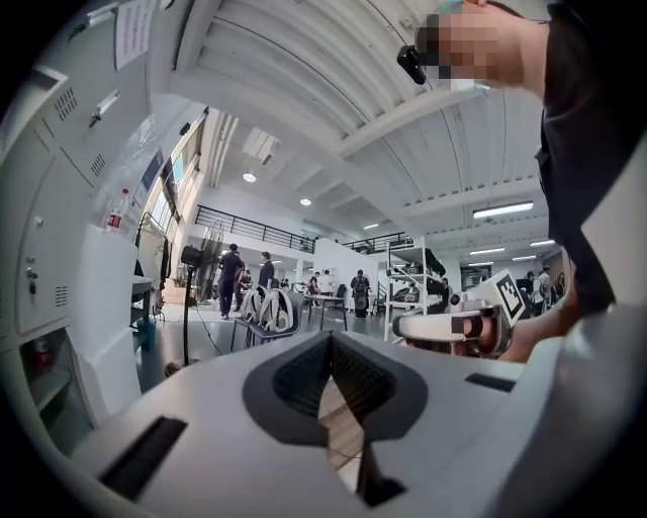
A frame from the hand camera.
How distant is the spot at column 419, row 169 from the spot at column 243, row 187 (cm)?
I'd say 598.2 cm.
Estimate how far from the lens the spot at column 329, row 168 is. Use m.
Close to 1.734 m.
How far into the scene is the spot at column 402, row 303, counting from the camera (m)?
I'd say 2.178 m.
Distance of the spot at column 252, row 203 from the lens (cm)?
The camera is 572.9 cm from the spot at column 252, row 203.
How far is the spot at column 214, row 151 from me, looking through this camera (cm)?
Around 341.6 cm.
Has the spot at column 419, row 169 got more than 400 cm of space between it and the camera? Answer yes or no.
No
